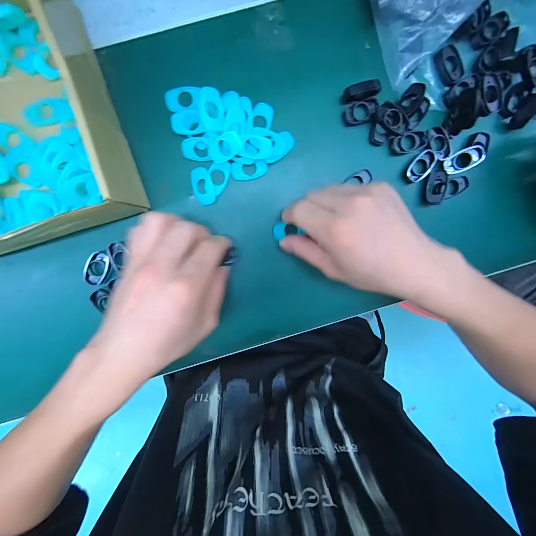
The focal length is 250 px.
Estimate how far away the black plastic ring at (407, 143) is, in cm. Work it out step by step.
Edges: (389, 147), (425, 138)
Actual span ≈ 3.5 cm
Span in the image = √((425 - 389)² + (147 - 138)²) = 37 px
Depth = focal length × actual span / span in the image = 250 × 3.5 / 37 = 23.6 cm
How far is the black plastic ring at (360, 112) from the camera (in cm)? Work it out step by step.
Edges: (341, 116), (376, 110)
Actual span ≈ 3.3 cm
Span in the image = √((376 - 341)² + (116 - 110)²) = 36 px
Depth = focal length × actual span / span in the image = 250 × 3.3 / 36 = 22.9 cm
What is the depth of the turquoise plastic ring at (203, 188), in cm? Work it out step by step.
Edges: (197, 167), (208, 205)
Actual span ≈ 3.6 cm
Span in the image = √((208 - 197)² + (205 - 167)²) = 40 px
Depth = focal length × actual span / span in the image = 250 × 3.6 / 40 = 22.5 cm
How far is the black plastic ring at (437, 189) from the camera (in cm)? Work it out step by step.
Edges: (438, 169), (433, 205)
Actual span ≈ 3.5 cm
Span in the image = √((438 - 433)² + (205 - 169)²) = 36 px
Depth = focal length × actual span / span in the image = 250 × 3.5 / 36 = 24.3 cm
